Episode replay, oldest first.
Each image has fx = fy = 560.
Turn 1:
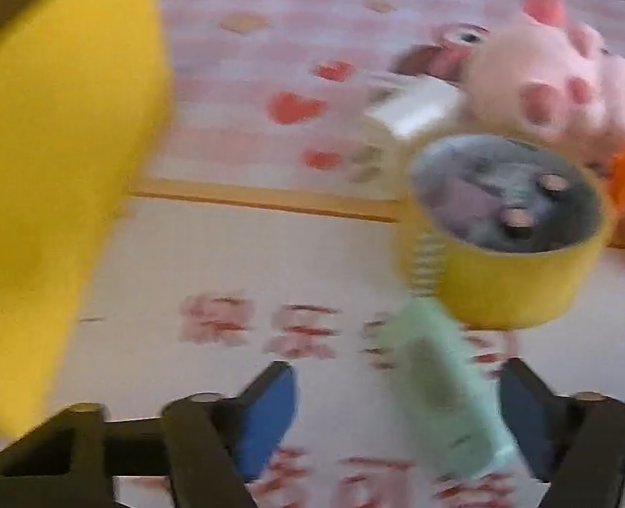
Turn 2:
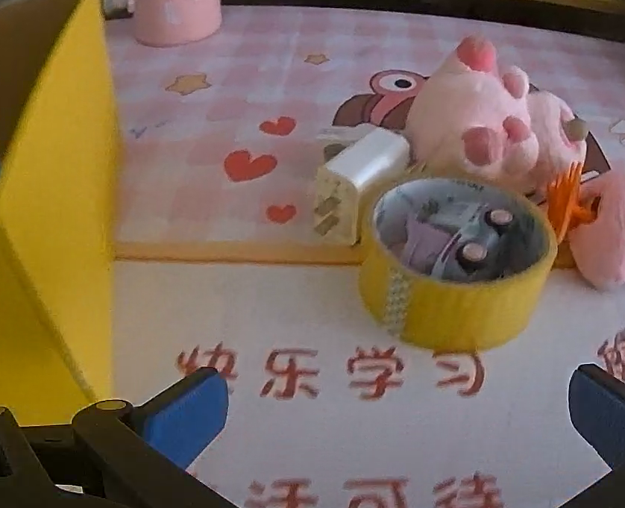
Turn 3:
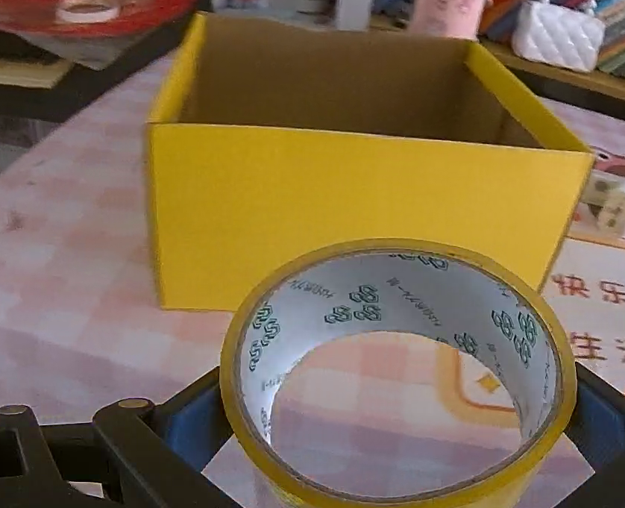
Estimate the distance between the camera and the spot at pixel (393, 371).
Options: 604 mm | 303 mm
303 mm
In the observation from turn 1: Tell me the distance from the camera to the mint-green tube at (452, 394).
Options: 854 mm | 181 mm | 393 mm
181 mm
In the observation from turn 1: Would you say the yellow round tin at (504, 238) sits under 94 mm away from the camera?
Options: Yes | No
No
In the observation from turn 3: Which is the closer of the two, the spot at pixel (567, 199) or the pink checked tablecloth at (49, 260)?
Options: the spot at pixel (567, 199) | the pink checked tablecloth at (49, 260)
the spot at pixel (567, 199)
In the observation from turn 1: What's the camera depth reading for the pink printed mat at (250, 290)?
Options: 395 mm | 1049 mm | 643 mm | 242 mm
242 mm
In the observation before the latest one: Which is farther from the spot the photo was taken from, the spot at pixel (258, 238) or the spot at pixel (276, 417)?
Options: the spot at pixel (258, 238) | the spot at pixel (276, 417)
the spot at pixel (258, 238)
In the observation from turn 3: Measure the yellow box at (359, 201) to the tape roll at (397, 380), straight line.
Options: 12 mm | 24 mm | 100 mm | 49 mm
100 mm
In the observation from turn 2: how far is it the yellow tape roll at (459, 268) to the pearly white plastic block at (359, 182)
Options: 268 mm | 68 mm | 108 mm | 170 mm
68 mm
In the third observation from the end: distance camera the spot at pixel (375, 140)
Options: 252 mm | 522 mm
252 mm
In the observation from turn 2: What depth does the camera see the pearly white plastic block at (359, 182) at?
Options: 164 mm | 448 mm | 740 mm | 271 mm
271 mm
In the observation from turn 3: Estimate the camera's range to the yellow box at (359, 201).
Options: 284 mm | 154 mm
284 mm
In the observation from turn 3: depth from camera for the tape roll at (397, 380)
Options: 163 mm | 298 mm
298 mm
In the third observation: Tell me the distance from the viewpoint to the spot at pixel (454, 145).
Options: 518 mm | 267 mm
267 mm
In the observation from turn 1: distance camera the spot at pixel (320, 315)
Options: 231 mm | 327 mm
231 mm
